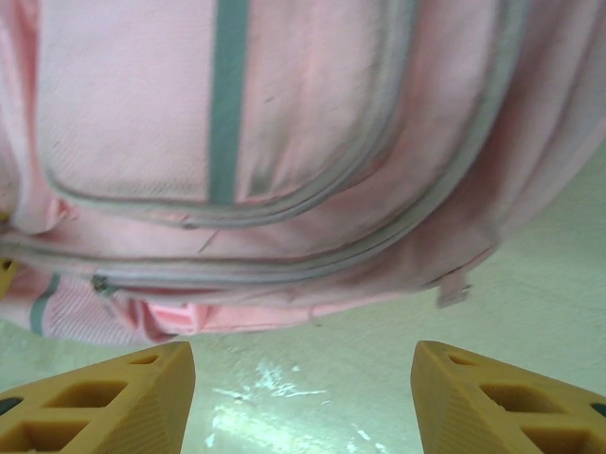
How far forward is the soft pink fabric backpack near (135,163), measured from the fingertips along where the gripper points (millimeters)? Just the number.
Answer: 57
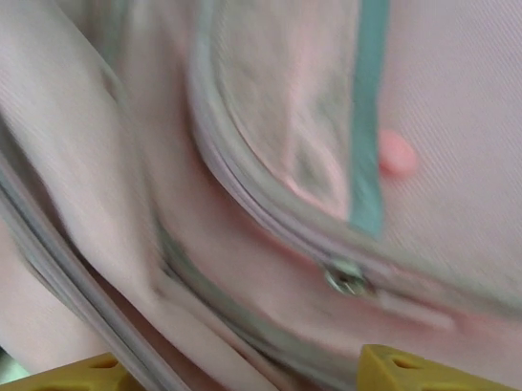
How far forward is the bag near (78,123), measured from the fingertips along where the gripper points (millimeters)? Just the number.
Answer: 9
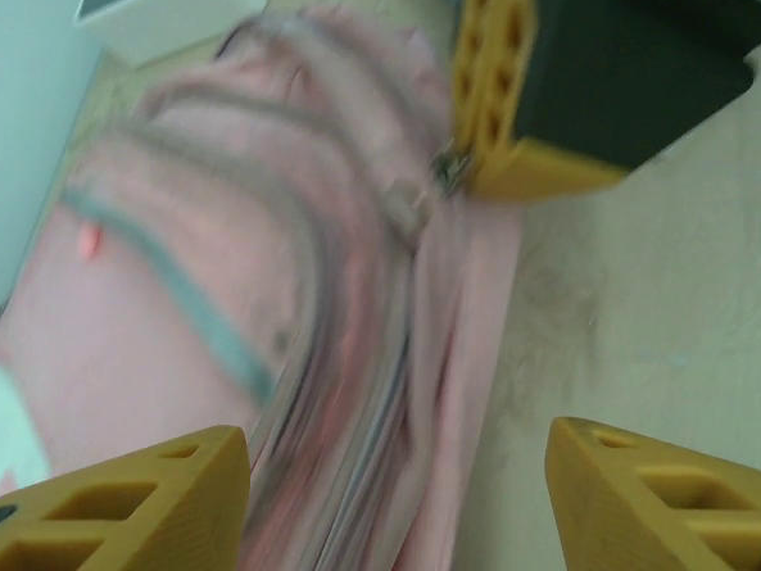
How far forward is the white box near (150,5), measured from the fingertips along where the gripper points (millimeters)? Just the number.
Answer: 388
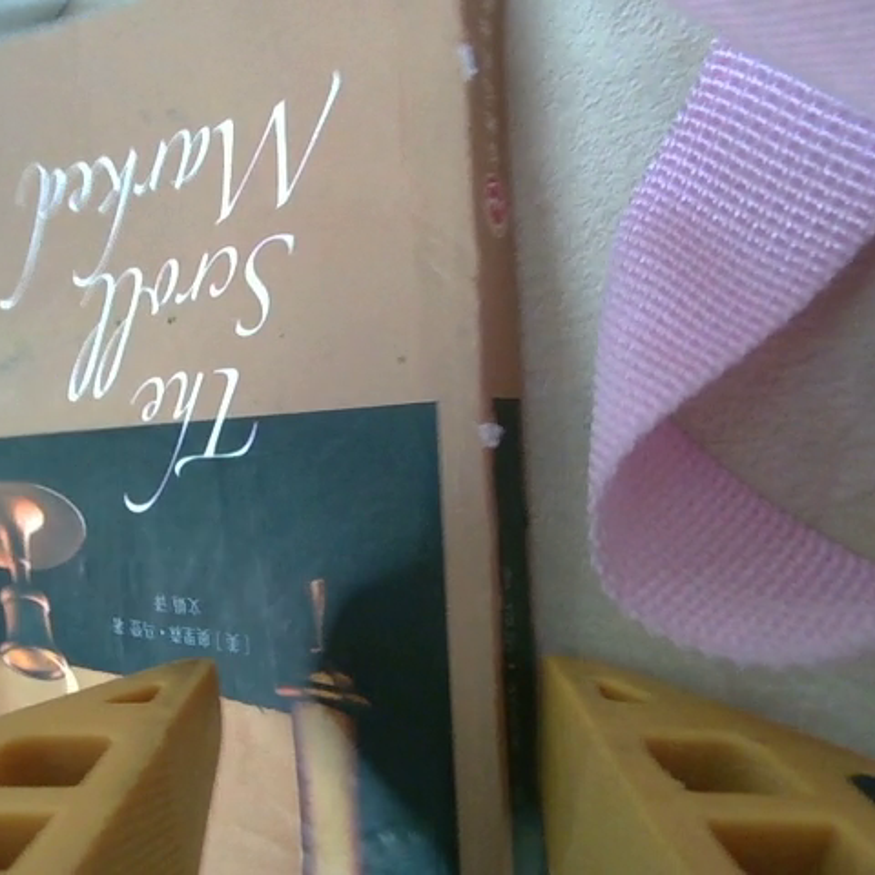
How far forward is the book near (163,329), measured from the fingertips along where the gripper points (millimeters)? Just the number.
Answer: 39
